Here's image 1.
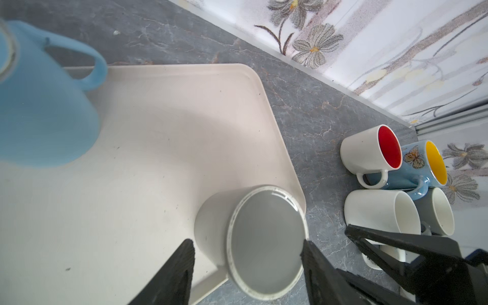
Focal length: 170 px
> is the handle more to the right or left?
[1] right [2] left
1
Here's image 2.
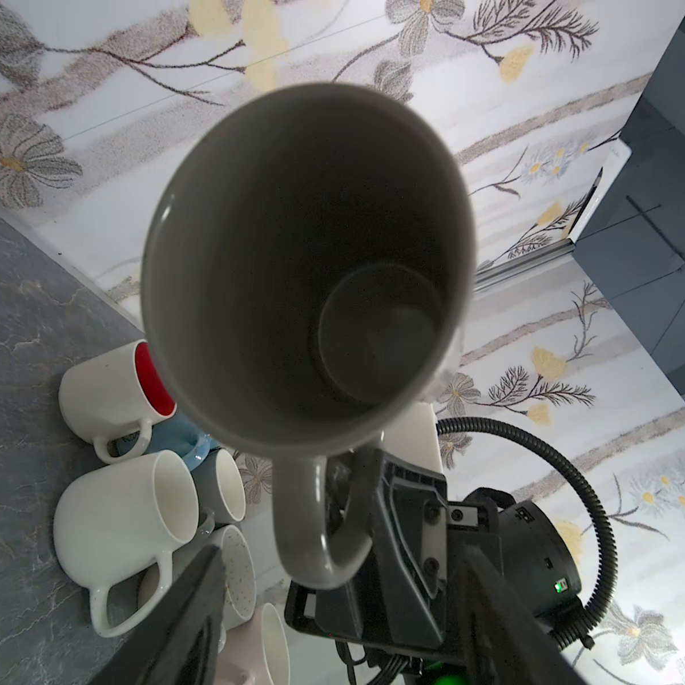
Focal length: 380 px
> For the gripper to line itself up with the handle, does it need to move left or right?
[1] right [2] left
2
